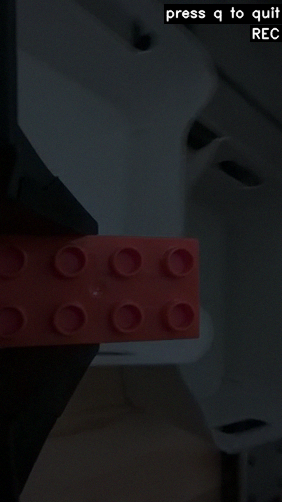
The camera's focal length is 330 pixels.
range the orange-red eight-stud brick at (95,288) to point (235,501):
29.6 cm
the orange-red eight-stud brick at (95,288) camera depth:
9.3 cm
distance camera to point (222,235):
33.6 cm
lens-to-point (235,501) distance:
28.3 cm
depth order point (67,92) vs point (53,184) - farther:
point (67,92)
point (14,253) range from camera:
8.7 cm
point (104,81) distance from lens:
22.0 cm
